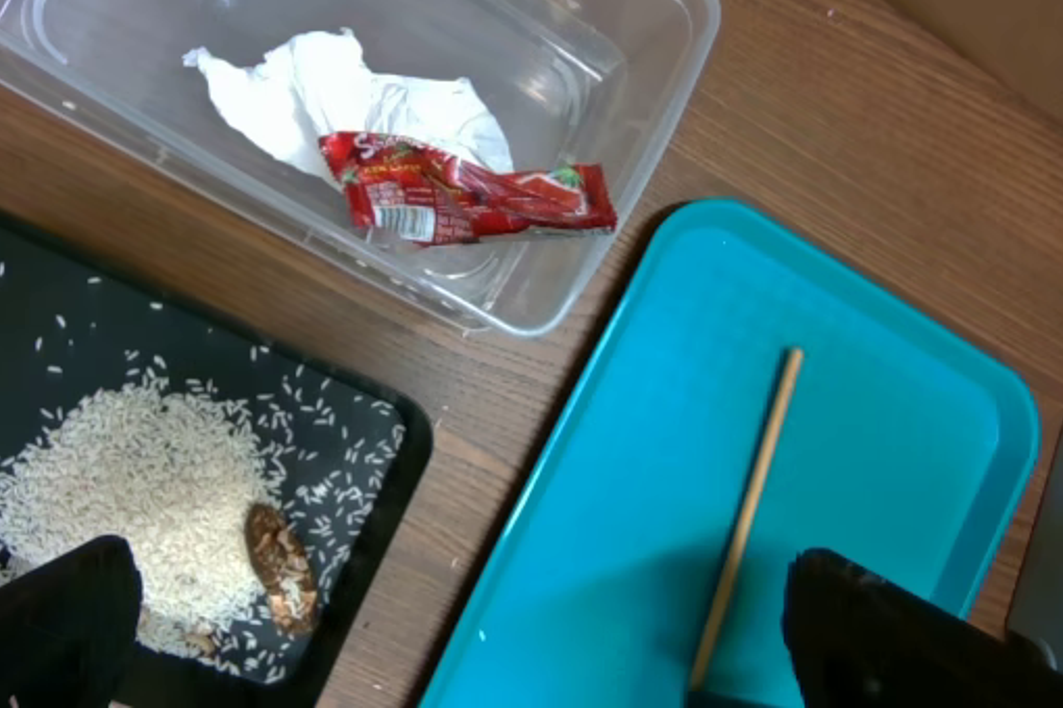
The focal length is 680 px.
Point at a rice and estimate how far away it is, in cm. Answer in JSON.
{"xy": [151, 446], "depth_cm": 34.8}
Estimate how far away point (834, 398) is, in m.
0.43
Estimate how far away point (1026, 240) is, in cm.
45.9
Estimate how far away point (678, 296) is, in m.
0.41
